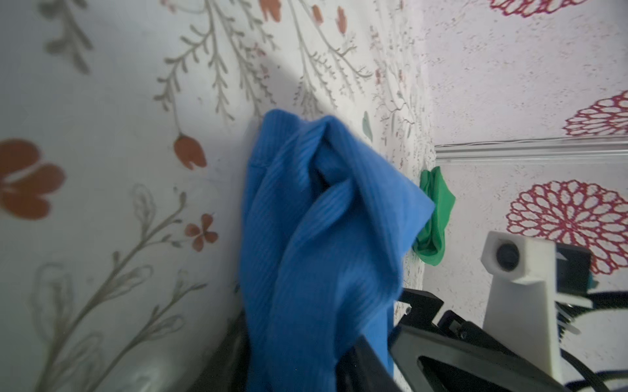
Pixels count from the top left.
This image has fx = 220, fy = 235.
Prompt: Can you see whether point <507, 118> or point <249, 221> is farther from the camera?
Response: point <507, 118>

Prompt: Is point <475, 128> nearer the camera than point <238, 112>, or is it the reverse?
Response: point <238, 112>

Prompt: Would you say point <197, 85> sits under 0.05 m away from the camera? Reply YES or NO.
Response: NO

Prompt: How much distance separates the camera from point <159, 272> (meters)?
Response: 0.067 m

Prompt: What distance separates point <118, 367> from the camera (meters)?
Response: 0.060 m

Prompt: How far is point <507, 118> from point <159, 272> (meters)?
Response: 0.718 m

